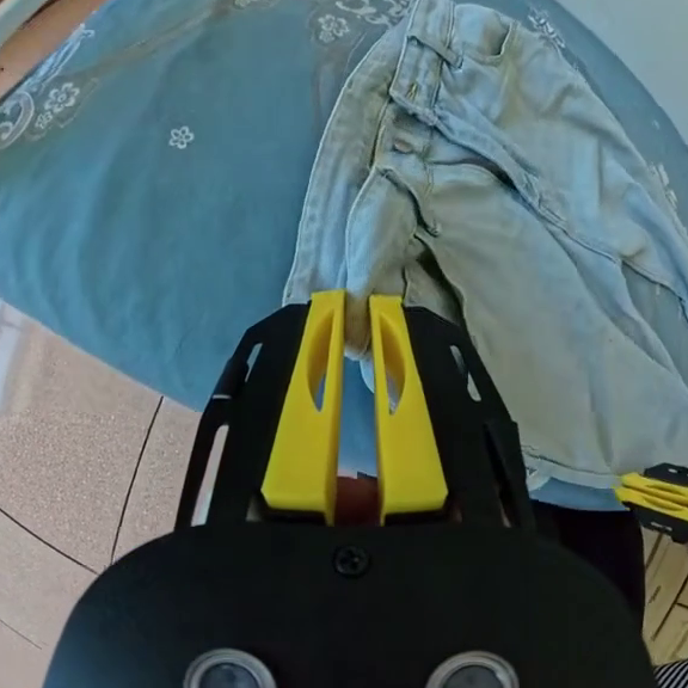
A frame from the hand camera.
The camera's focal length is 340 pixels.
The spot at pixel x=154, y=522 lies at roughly 89.5 cm from the camera.
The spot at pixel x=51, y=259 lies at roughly 25.2 cm from the camera.
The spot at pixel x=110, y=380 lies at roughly 86.3 cm from the camera.
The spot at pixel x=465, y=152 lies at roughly 34.1 cm from the camera.
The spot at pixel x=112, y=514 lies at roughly 86.9 cm from the camera.
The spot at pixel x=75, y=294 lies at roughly 26.3 cm from the camera.
